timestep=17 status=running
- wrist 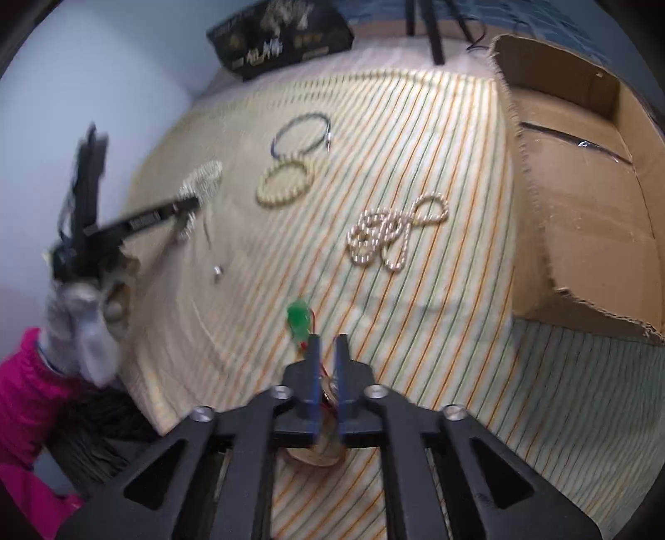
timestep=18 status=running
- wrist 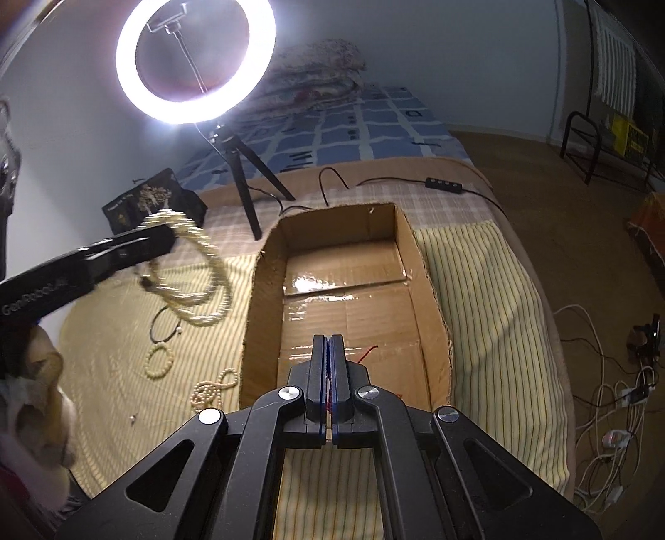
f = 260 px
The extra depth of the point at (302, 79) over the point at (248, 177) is 20.4cm.
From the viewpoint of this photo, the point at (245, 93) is 27.9cm away.
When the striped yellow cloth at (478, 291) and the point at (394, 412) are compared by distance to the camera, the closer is the point at (394, 412).
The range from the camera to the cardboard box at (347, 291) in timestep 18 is 30.8cm.
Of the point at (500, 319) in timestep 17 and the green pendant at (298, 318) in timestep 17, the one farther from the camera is the green pendant at (298, 318) in timestep 17.
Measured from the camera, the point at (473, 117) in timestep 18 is 121.6cm away.
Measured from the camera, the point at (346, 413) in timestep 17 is 7.2cm away.
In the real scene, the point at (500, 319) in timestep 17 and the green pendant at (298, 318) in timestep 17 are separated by 12.8cm, point to point.
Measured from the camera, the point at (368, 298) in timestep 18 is 29.6cm away.
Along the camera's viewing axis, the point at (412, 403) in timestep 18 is 20.9cm out.
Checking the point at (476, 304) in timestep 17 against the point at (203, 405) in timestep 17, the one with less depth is the point at (476, 304) in timestep 17.
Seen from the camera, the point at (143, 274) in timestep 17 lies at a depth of 28.5cm.
